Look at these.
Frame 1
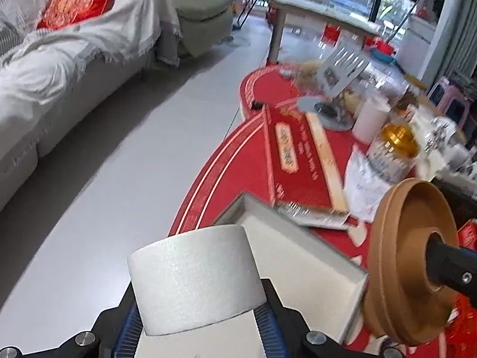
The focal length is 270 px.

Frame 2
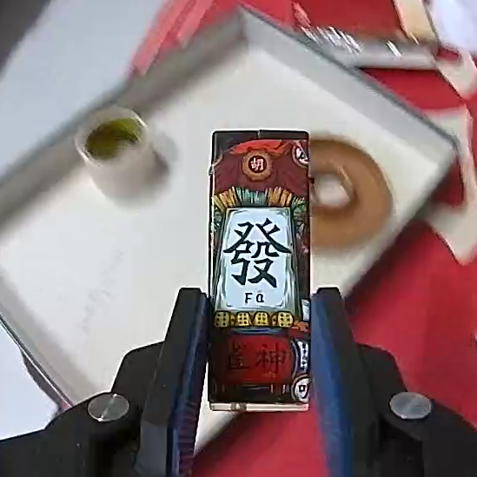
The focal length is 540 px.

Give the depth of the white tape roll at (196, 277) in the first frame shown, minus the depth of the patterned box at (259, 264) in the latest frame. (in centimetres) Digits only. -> -3.2
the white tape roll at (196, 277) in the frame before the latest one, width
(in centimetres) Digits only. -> 3.1
